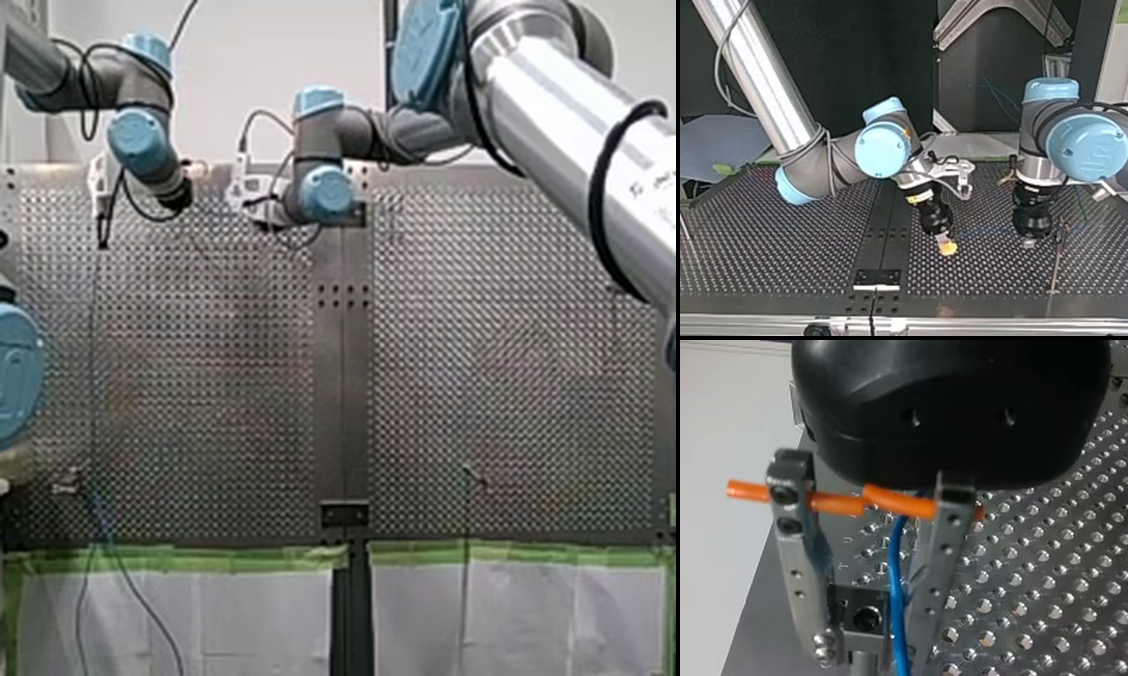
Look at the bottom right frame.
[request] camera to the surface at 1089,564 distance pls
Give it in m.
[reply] Roughly 0.267 m.
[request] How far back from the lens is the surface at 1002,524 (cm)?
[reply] Roughly 28.6 cm.
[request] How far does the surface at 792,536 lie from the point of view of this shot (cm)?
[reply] Roughly 7.0 cm.
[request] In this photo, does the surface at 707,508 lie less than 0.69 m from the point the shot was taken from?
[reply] Yes.
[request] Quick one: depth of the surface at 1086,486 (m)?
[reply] Roughly 0.318 m.
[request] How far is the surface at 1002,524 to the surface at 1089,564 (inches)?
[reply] Roughly 2.3 in.
